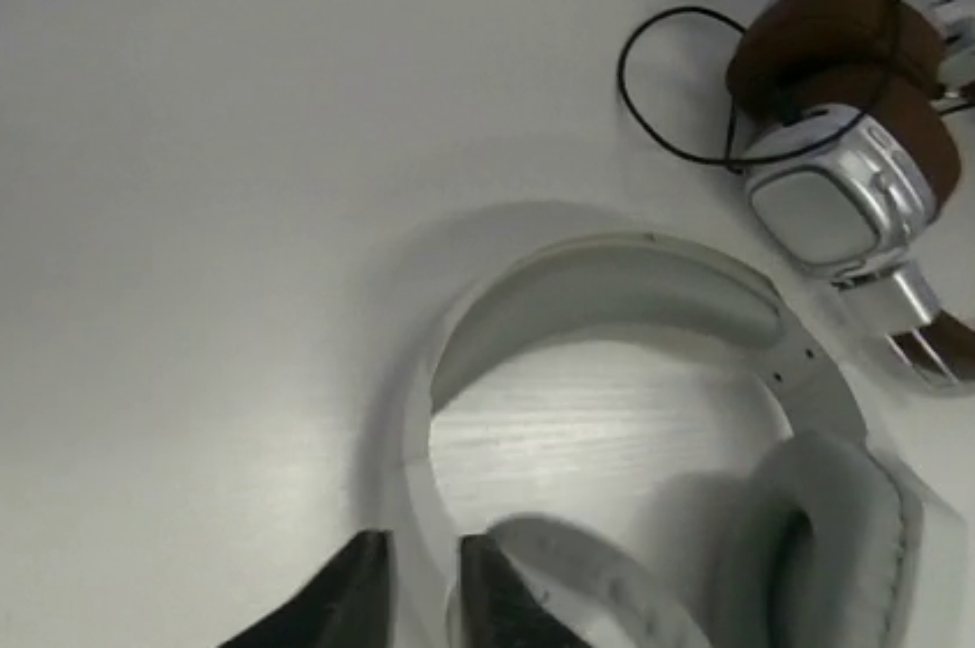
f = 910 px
To come at the padded earcup at pixel (807, 586) from its side facing the gripper, should you approach it from its right or left, in the camera's view? Left.
If you cut the photo in half but wanted to keep the padded earcup at pixel (807, 586), which half would you keep, left or right? Right.
If a printer prints this photo starting from its bottom edge, which of the headphones at pixel (837, 72) or the padded earcup at pixel (807, 586) gets printed first? The padded earcup.
